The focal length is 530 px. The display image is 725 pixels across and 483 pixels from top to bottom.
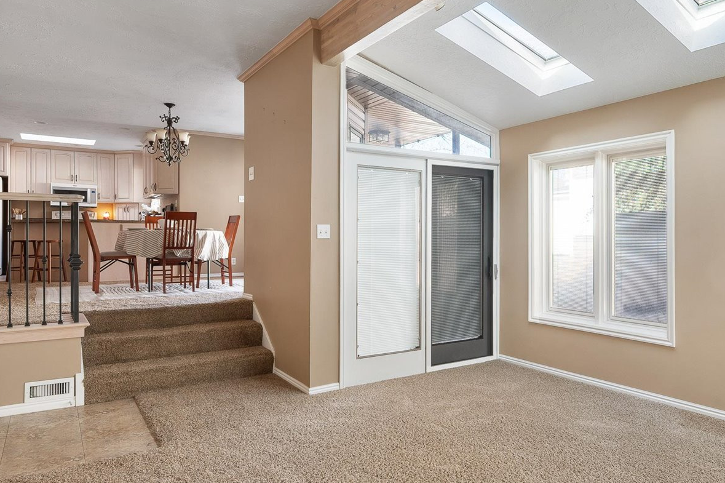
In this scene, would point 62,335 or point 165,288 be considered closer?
point 62,335

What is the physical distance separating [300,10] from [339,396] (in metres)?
2.75

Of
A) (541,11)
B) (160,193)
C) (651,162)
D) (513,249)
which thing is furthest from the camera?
(160,193)

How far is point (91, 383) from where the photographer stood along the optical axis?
12.5ft

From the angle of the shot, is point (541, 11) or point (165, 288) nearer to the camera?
point (541, 11)

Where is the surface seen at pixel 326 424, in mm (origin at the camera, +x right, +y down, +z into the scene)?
(-220, 1131, 3304)

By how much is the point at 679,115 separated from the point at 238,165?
646cm

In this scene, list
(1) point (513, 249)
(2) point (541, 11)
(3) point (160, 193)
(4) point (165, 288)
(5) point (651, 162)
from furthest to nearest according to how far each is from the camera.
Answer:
(3) point (160, 193) > (4) point (165, 288) > (1) point (513, 249) > (5) point (651, 162) > (2) point (541, 11)

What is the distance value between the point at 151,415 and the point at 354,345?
1491 millimetres

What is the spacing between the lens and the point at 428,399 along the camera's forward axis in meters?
3.82

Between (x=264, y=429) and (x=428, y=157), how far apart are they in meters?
2.56

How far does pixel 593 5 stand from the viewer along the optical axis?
301 centimetres

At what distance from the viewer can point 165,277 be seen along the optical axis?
5884 mm

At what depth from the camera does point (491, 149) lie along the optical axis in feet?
16.3

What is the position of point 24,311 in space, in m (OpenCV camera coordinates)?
(-2.72, 0.56, 4.38)

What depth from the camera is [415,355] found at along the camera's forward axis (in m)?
4.50

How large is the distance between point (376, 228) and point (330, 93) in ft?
3.66

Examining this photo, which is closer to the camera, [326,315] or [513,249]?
[326,315]

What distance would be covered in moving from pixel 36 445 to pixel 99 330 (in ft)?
4.58

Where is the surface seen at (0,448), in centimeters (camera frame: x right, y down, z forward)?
(-199, 113, 300)

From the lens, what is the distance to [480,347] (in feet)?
16.2

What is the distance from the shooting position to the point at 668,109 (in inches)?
146

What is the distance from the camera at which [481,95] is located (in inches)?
173
